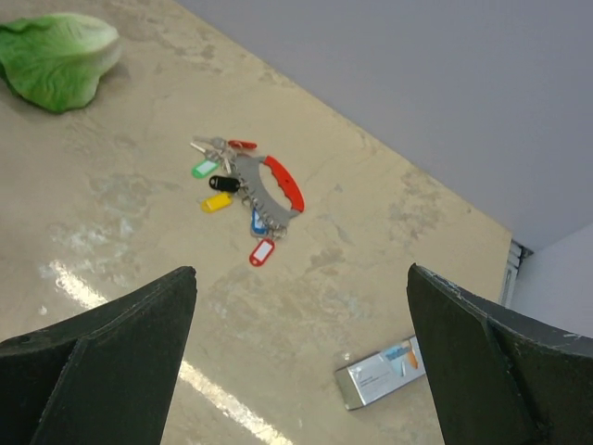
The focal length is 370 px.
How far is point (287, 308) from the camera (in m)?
0.496
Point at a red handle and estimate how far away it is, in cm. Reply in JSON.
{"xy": [289, 185], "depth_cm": 60.2}
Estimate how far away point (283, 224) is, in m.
0.558
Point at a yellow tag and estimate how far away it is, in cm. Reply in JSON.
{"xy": [219, 201], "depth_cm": 54.3}
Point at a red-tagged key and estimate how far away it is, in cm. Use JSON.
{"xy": [266, 246], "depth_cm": 53.1}
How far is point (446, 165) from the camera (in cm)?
71.4
